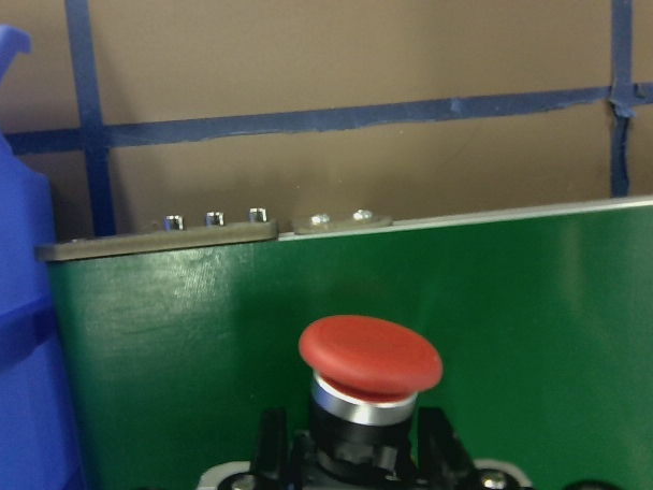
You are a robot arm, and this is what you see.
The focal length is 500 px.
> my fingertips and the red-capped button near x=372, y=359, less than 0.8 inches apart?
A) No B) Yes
A
